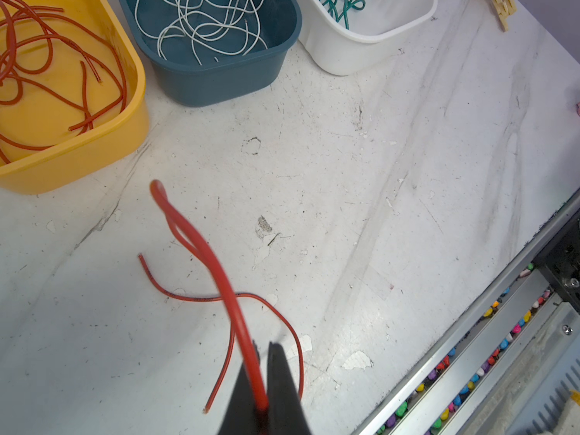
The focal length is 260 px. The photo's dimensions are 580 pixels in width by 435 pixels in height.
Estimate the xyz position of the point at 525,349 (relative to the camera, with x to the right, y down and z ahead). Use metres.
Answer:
(0.247, 0.130, 0.305)

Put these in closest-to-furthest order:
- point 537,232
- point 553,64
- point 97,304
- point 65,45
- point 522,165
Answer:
1. point 97,304
2. point 65,45
3. point 537,232
4. point 522,165
5. point 553,64

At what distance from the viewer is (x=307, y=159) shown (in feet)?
0.981

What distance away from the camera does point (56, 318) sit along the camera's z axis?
0.661 feet

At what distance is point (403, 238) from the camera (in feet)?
0.991

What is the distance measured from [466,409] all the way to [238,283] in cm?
24.7

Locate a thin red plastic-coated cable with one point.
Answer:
[207, 256]

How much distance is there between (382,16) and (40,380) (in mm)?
537

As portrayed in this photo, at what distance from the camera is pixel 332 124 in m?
0.319

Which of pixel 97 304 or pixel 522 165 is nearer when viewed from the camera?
pixel 97 304

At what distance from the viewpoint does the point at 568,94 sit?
0.441 m

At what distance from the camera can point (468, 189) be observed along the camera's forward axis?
34.3cm

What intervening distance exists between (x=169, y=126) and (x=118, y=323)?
185 mm

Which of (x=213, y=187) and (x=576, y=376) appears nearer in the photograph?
(x=213, y=187)

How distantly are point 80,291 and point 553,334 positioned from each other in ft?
1.571

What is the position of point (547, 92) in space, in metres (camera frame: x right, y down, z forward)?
(0.385, -0.178, 0.431)

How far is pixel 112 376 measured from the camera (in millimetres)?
202

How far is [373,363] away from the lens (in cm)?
25.8
